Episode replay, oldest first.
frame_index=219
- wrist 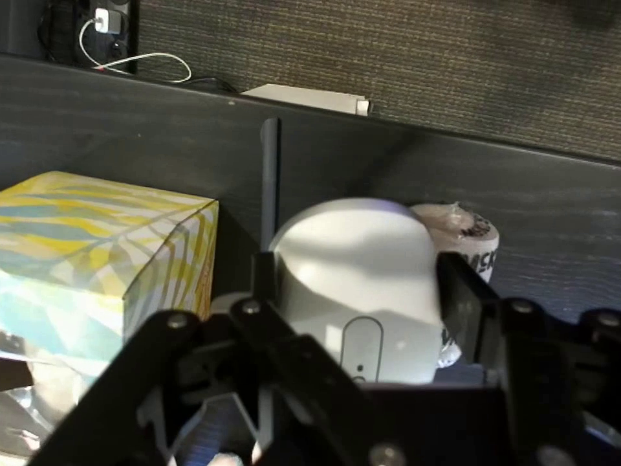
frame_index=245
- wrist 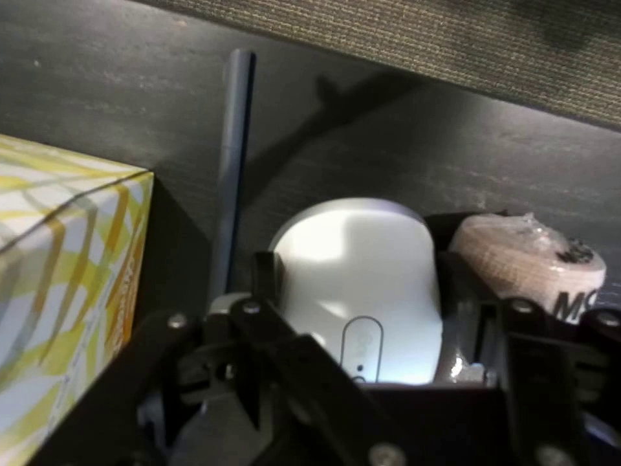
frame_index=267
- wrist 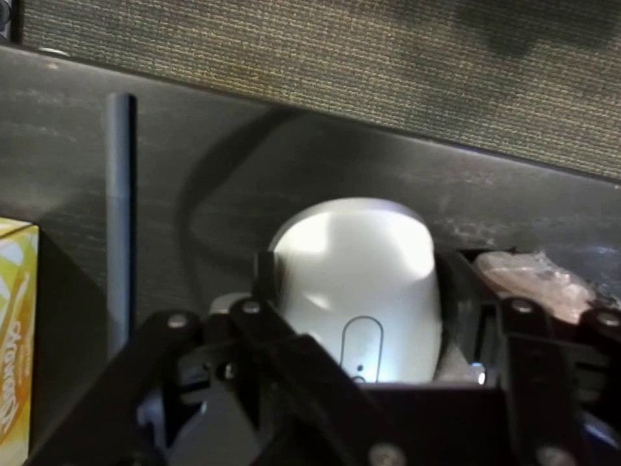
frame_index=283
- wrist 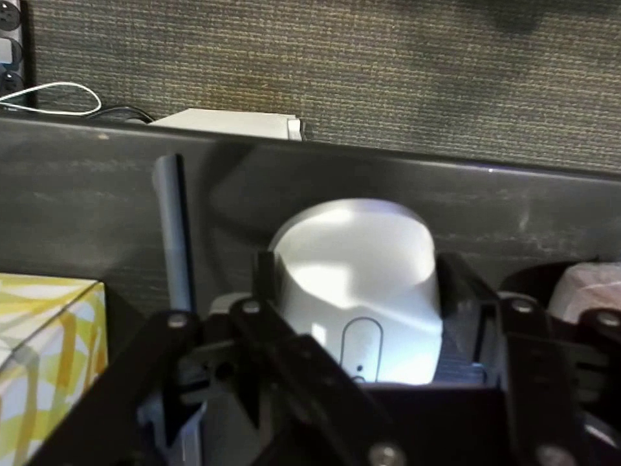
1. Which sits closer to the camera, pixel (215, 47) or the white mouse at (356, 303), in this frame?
The white mouse at (356, 303).
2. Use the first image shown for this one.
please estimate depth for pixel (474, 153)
26.5 centimeters.
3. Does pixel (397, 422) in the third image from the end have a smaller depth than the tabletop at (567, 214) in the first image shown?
Yes.
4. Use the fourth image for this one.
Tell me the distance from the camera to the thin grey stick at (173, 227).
17.9 centimeters.
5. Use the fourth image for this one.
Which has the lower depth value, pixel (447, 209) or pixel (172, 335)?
Pixel (172, 335).
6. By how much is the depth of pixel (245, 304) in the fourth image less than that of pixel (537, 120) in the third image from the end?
6.5 centimeters.
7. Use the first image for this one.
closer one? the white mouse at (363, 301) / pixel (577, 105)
The white mouse at (363, 301).
